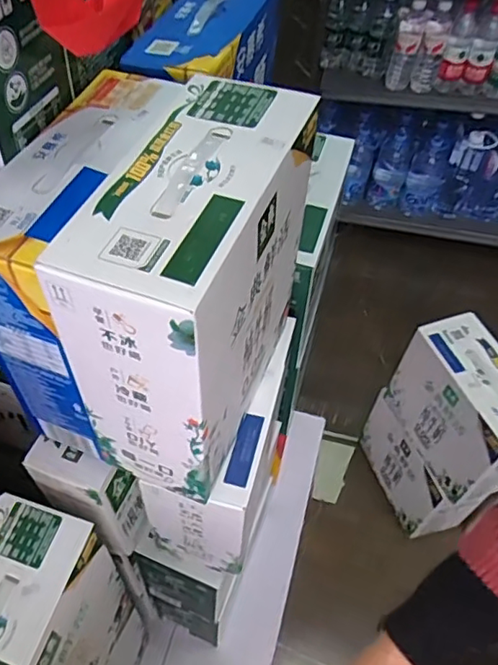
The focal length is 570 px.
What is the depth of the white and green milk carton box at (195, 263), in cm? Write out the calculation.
Edges: (280, 87), (114, 463)
Actual size ≈ 39.6 cm
Apparent size = √((280 − 114)² + (463 − 87)²) = 411 px
Depth = focal length × actual size / apparent size = 570 × 39.6 / 411 = 54.9 cm
